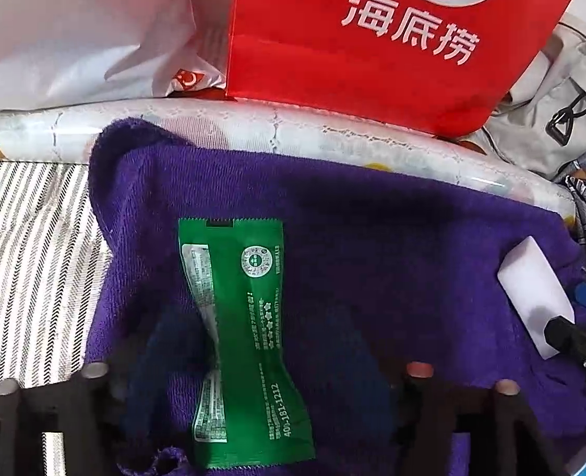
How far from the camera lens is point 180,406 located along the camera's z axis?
120mm

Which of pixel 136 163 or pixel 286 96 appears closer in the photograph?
pixel 136 163

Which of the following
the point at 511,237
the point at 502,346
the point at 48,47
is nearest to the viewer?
the point at 48,47

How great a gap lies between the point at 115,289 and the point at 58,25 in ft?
0.426

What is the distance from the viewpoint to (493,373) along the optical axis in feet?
0.556

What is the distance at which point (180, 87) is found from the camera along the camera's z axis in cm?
18.9

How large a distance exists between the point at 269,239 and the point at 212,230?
1.17 inches

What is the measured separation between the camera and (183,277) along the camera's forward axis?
14.5 cm

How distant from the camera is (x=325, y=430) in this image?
0.135 meters

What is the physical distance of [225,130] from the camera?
0.155m

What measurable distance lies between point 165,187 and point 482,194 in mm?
195

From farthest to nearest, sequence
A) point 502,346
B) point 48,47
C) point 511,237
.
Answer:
point 511,237 > point 502,346 > point 48,47

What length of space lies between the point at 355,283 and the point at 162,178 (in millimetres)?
113

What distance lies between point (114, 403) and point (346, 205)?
144 mm

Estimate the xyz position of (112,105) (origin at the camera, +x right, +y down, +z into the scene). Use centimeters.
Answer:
(-10.0, -7.5, 15.0)

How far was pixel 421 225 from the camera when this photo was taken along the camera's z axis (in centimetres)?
19.1

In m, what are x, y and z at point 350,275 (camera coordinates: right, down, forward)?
(0.032, 0.020, 0.172)

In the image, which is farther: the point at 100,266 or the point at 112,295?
the point at 100,266

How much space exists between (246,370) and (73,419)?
3.40 inches

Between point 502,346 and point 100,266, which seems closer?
point 100,266

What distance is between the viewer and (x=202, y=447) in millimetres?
117

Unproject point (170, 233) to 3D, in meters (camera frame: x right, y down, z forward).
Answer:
(-0.058, -0.002, 0.144)

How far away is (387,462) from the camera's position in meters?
0.134
